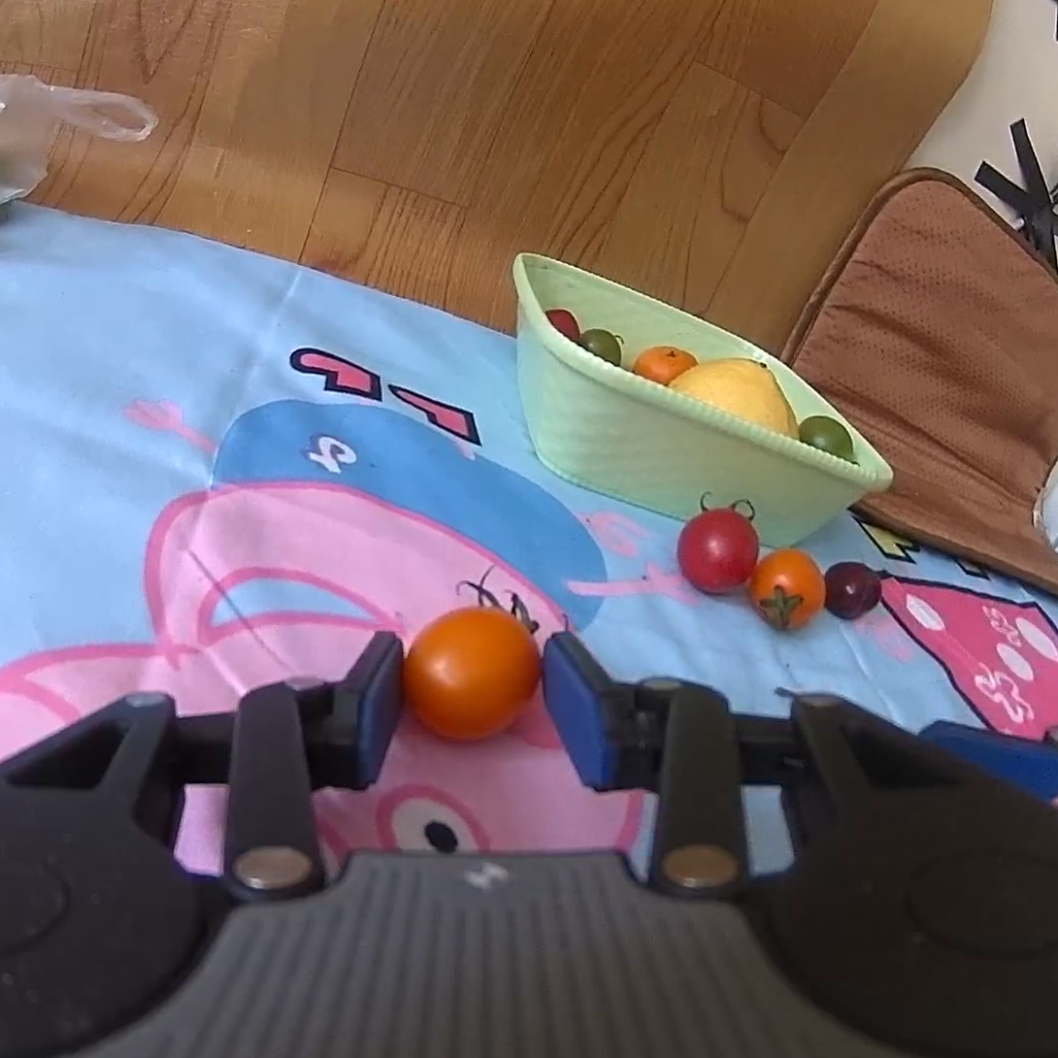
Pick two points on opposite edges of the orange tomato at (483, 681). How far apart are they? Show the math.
Real span ≈ 2.7 cm
Edge pixels: (439, 616), (513, 724)
Apparent span = √((513 - 439)² + (724 - 616)²) = 131 px
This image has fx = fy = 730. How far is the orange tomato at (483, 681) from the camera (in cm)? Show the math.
Distance = focal length · real span / apparent span = 730 · 2.7 / 131 = 15.0 cm
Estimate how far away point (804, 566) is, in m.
0.24
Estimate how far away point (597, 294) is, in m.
0.39
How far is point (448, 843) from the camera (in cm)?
13.4
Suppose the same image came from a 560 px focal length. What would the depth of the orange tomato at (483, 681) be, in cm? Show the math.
Distance = focal length · real span / apparent span = 560 · 2.7 / 131 = 11.5 cm
